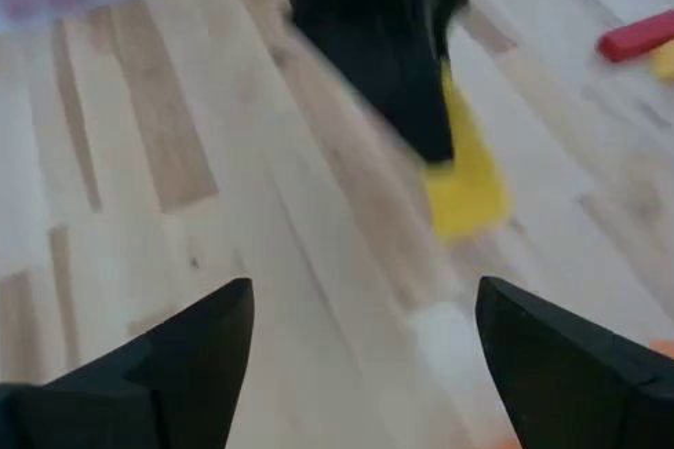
Question: If the gripper must avoid moving toward the red block at x=644, y=35, should it shift right or left in the camera image?
Answer: left

Question: To centre the red block at x=644, y=35 in a zoomed-in view, which direction should the view window pan, right or left?
Answer: right

